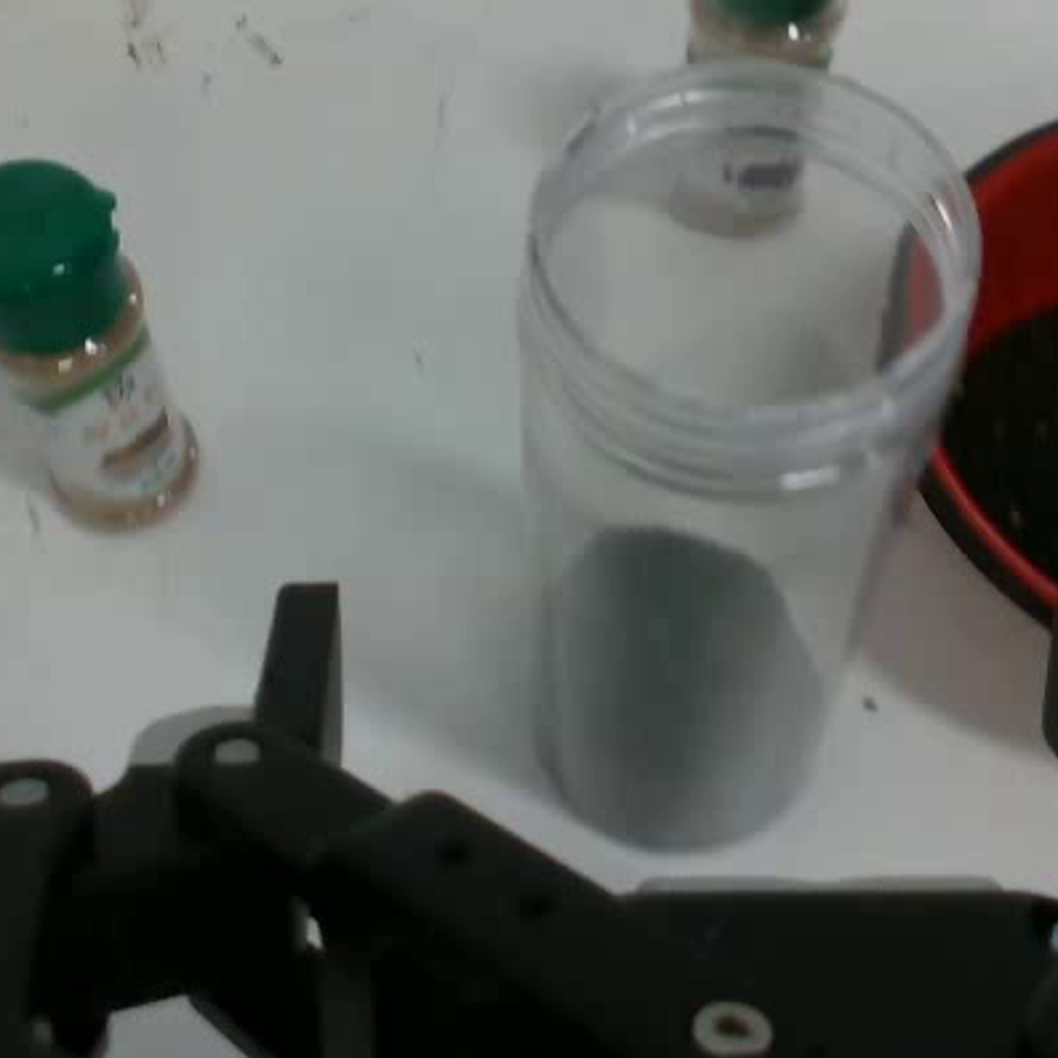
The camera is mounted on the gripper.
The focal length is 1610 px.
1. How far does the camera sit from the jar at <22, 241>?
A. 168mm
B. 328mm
B
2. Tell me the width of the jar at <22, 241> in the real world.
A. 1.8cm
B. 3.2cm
B
